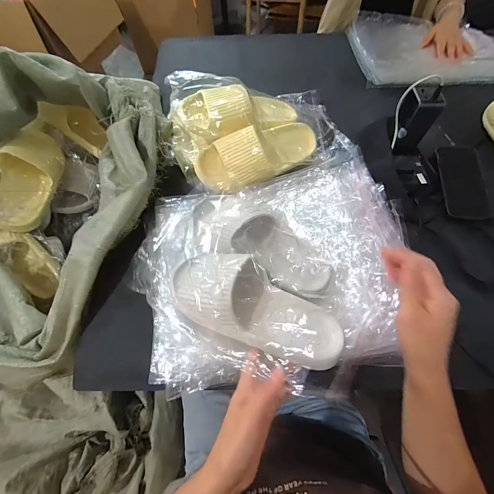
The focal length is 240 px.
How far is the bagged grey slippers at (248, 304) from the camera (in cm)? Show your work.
Edge pixels: (174, 271), (344, 343)
Actual size: about 27.0 cm
Size in the image = sqrt((344 - 174)^2 + (343 - 271)^2) = 185 px
Distance from the camera = focal length * actual size / size in the image = 240 * 27.0 / 185 = 35.0 cm
